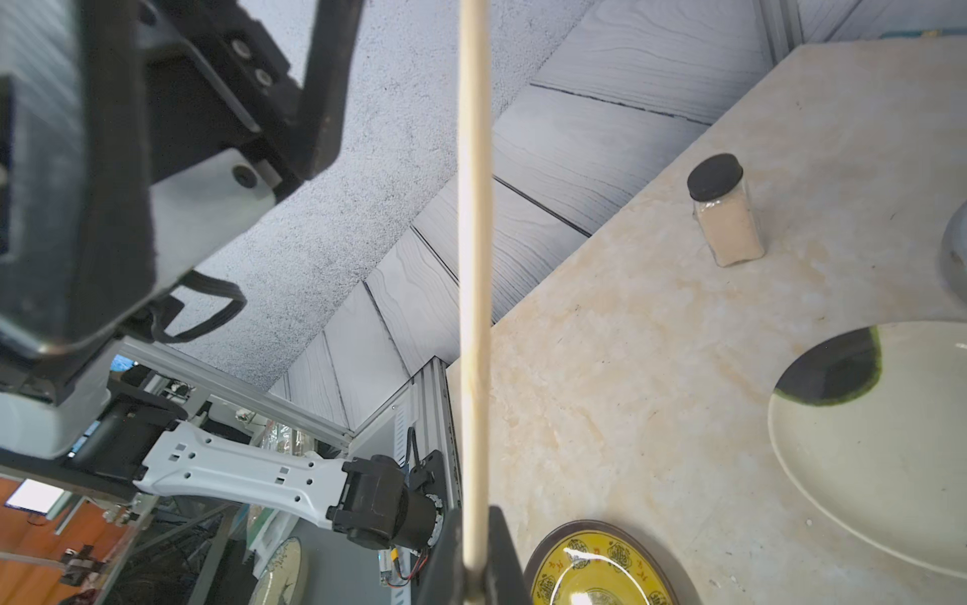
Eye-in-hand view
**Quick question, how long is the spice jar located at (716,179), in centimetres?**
about 10.7 cm

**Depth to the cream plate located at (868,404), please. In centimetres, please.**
about 24.2 cm

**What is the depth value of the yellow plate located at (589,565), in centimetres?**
about 30.9 cm

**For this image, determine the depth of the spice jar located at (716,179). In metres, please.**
about 0.312 m

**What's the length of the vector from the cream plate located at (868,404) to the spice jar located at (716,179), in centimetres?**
about 19.9 cm

